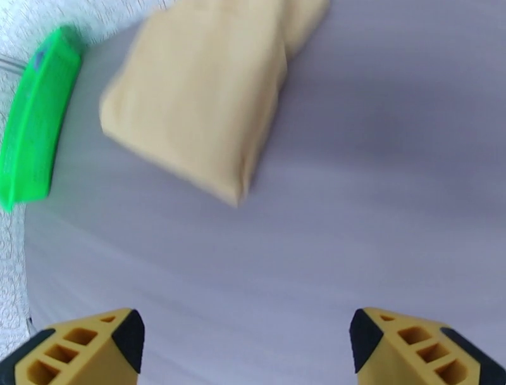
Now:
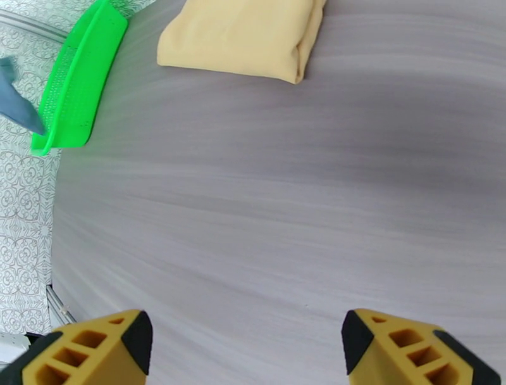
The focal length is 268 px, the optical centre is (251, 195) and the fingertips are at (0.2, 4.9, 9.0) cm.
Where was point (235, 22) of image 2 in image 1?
[173, 108]
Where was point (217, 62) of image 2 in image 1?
[157, 156]
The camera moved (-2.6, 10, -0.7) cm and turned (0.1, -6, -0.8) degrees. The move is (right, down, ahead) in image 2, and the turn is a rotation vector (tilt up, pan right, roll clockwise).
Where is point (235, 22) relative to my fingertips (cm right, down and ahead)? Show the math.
Match in image 1: (173, 108)
Lens distortion: too large to triangulate
Depth ≈ 22.8 cm
Right of the camera ≈ -1.7 cm
Down from the camera ≈ -17.7 cm
From the fingertips = (right, down, depth) - fingertips = (-1.7, -17.7, 22.8) - (0.2, 4.9, 9.0) = (-1.9, -22.6, 13.8) cm
Would closing now pinch that exact spot? no
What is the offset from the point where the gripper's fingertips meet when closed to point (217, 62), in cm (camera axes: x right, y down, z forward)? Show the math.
Match in image 1: (157, 156)
Lens distortion: too large to triangulate
Depth ≈ 24.8 cm
Right of the camera ≈ -3.5 cm
Down from the camera ≈ -13.7 cm
From the fingertips = (right, down, depth) - fingertips = (-3.5, -13.7, 24.8) - (0.2, 4.9, 9.0) = (-3.7, -18.6, 15.8) cm
Would closing now pinch that exact spot? no
